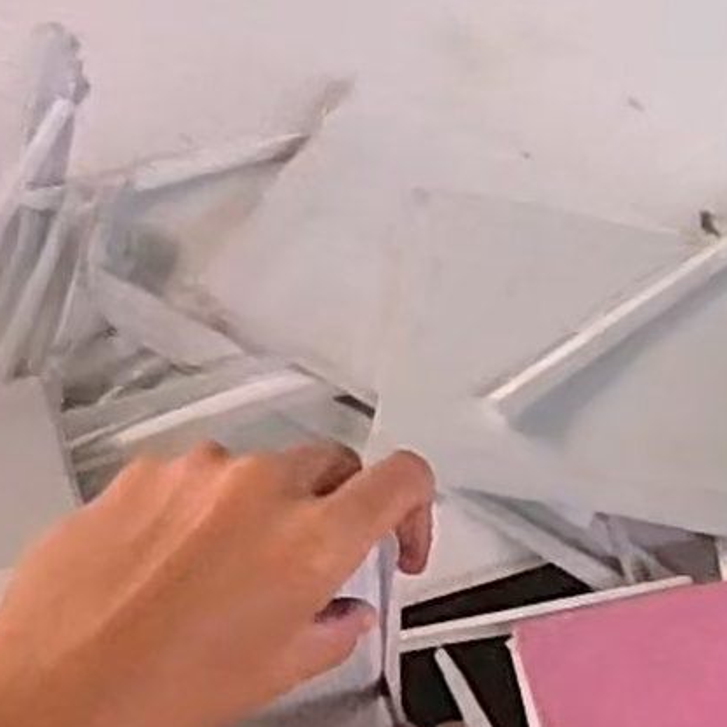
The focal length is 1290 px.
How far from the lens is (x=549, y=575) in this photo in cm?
62.8

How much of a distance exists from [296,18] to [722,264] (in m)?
0.315

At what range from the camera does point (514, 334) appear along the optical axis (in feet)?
2.148

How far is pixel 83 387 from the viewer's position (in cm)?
68.9

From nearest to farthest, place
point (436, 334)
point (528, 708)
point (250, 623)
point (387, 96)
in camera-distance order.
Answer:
1. point (250, 623)
2. point (528, 708)
3. point (436, 334)
4. point (387, 96)

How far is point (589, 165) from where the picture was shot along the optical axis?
0.765 metres

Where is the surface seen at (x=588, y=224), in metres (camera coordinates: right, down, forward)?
(0.129, -0.080, 0.735)

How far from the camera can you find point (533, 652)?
1.964 feet

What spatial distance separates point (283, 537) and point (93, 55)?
1.897ft

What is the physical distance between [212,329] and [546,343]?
18.0 centimetres

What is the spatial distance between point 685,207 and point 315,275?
237 millimetres

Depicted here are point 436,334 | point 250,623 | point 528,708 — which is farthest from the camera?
point 436,334

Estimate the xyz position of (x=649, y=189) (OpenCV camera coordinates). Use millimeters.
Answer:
(171, -104, 765)

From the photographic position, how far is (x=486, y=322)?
0.658 m

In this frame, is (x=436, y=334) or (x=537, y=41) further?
(x=537, y=41)

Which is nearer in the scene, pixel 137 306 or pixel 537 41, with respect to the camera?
pixel 137 306

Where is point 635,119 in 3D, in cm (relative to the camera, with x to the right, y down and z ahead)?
(16.9, -15.1, 79.0)

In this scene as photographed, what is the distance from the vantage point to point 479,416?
0.615m

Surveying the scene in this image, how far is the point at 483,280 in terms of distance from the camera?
27.06 inches

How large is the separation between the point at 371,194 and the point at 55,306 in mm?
186

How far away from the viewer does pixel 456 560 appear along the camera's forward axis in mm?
621

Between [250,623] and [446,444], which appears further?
[446,444]

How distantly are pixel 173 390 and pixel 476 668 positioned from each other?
8.46 inches
